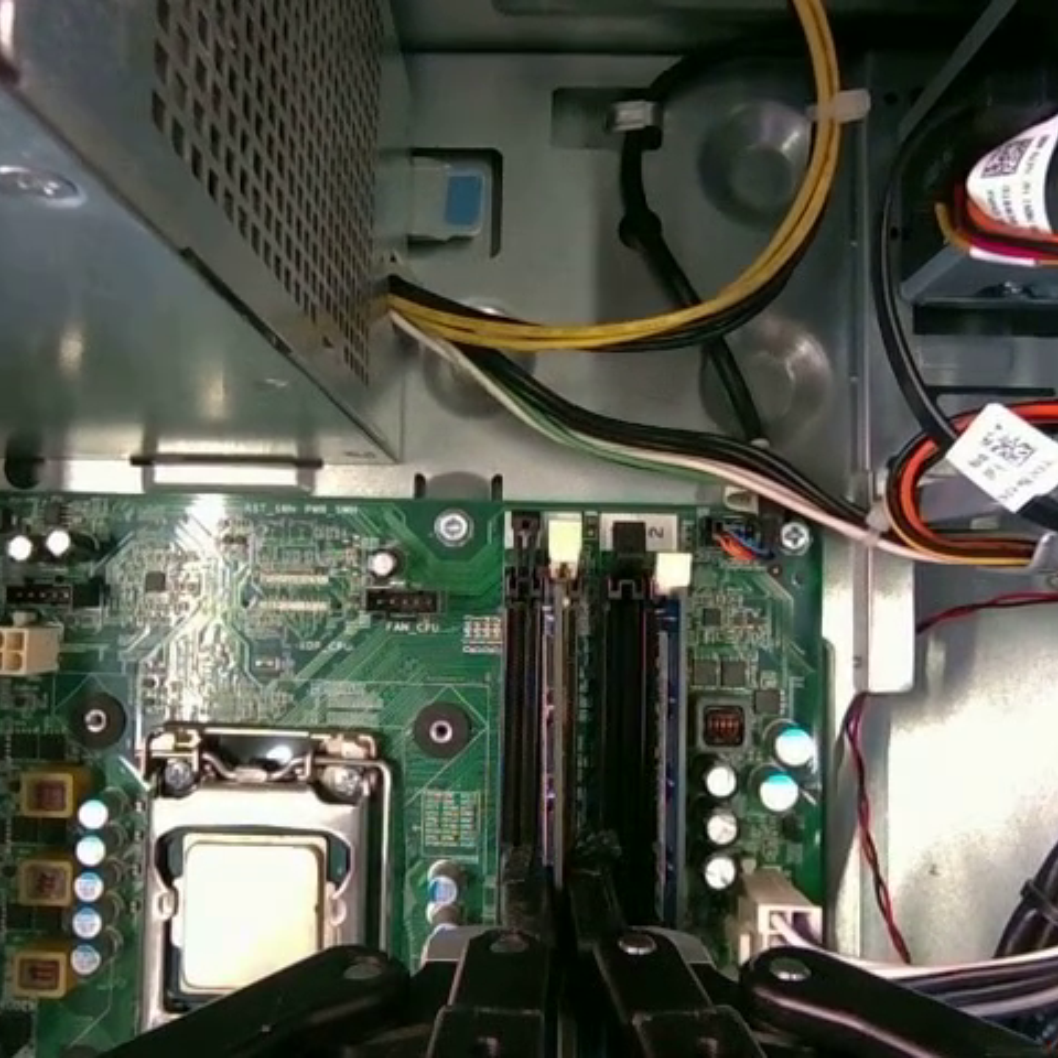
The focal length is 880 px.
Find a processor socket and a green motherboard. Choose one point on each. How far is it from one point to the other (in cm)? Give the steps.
Processor socket: at (252, 871), depth ≈ 18.0 cm
Green motherboard: at (243, 598), depth ≈ 18.9 cm
Difference across the image ≈ 5.6 cm
Depth difference = 18.9 - 18.0 = 0.9 cm
Total distance = √(difference across the image² + depth difference²) = √(5.6² + 0.9²) = 5.7 cm
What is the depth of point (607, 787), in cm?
17.3
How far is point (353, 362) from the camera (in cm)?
14.9
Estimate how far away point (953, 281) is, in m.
0.176
